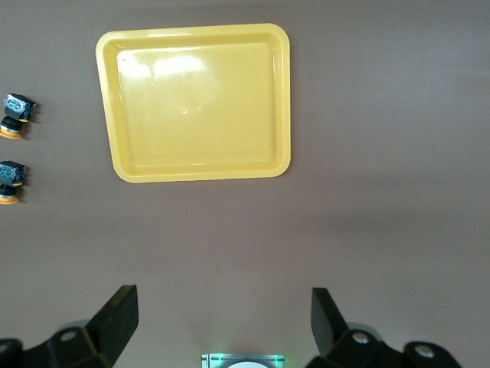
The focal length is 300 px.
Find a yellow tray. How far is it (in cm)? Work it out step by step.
Pixel: (196, 97)
Edges: (104, 107), (289, 99)
Apparent span = √((289 - 104)² + (107 - 99)²) = 185 px
Actual span ≈ 33.4 cm
Distance from the camera = focal length × actual span / apparent span = 300 × 33.4 / 185 = 54.2 cm
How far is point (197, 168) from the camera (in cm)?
57.8
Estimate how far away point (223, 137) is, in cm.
57.0
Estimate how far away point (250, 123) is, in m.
0.563
